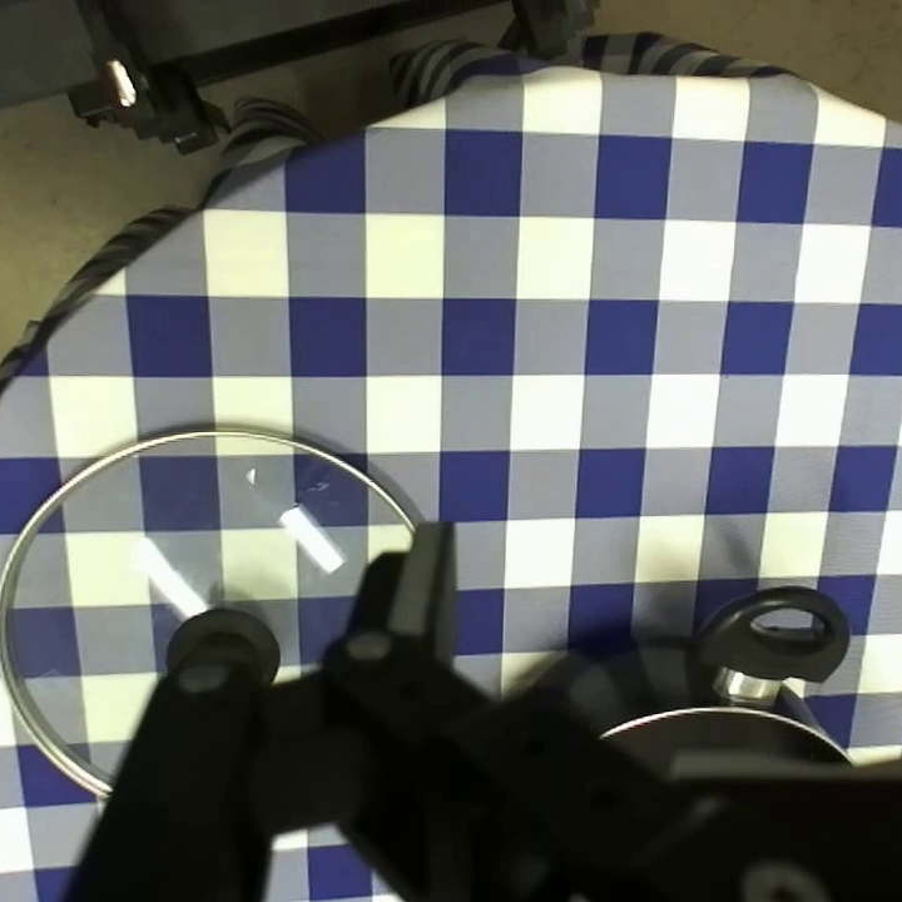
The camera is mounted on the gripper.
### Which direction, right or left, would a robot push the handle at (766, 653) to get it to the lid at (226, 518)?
Left.

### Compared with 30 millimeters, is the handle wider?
Yes.

